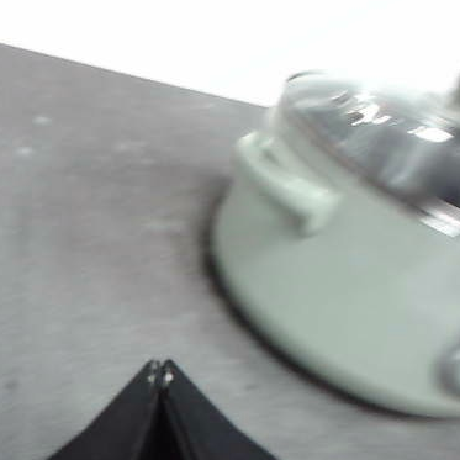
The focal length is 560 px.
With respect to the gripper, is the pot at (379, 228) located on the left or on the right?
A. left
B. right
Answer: B
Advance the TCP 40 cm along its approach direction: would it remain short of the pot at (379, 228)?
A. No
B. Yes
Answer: A
